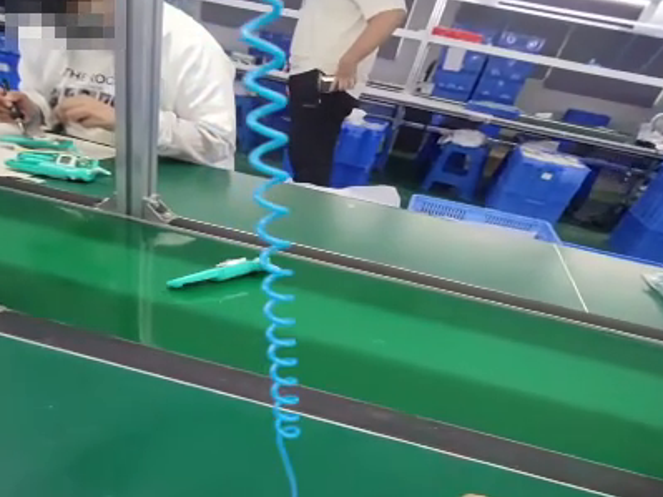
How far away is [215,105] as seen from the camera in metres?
1.069

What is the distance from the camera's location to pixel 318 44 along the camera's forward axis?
2076mm

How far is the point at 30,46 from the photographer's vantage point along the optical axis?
1076 millimetres

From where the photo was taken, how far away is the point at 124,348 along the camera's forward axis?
1.492ft

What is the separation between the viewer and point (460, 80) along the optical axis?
19.500 ft

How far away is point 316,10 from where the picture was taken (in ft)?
6.775

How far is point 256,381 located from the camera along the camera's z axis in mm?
431

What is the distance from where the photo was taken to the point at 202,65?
103.0cm
